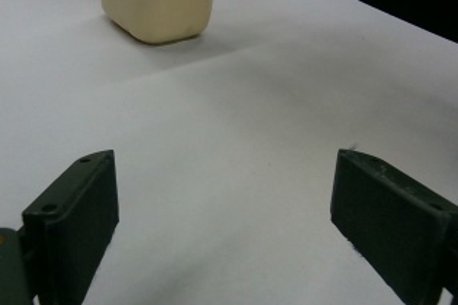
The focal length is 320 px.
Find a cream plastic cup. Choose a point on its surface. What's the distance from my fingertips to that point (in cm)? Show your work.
Where the fingertips would meet: at (227, 167), depth ≈ 11.4 cm
Cream plastic cup: at (157, 6), depth ≈ 24.7 cm
Ahead = object depth − fingertip depth = 24.7 − 11.4 = 13.3 cm
Right of the fingertips ≈ -4.3 cm
Down from the fingertips ≈ -11.8 cm
Total distance = √(ahead² + right² + down²) = √(13.3² + (-4.3)² + (-11.8)²) = 18.3 cm
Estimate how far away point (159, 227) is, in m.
0.15
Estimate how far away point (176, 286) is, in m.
0.13
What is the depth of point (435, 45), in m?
0.43
